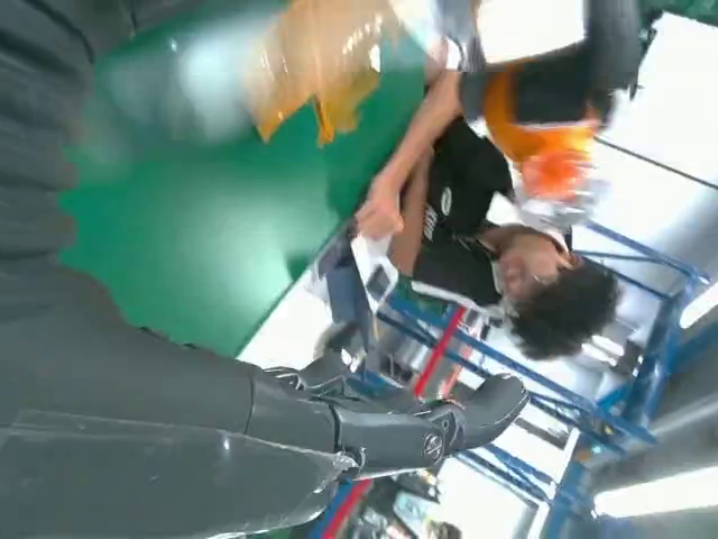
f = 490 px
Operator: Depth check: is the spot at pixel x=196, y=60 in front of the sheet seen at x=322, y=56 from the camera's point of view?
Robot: Yep.
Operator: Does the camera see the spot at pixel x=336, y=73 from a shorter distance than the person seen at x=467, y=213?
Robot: Yep.
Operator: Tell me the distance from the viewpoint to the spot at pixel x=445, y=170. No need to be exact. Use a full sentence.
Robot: Relative to the camera, the spot at pixel x=445, y=170 sits at a depth of 1.11 m.
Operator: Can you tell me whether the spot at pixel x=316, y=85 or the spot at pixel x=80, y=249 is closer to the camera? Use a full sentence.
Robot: Looking at the spot at pixel x=316, y=85 and the spot at pixel x=80, y=249, the camera sits closer to the spot at pixel x=80, y=249.
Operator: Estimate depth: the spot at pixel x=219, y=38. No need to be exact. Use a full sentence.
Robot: The range from the camera to the spot at pixel x=219, y=38 is 0.46 m.
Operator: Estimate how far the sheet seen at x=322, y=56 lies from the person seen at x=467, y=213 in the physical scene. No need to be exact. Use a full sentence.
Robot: Between the person seen at x=467, y=213 and the sheet seen at x=322, y=56, the distance is 0.63 m.
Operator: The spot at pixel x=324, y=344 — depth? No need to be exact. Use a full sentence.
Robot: The spot at pixel x=324, y=344 appears at a camera distance of 1.17 m.
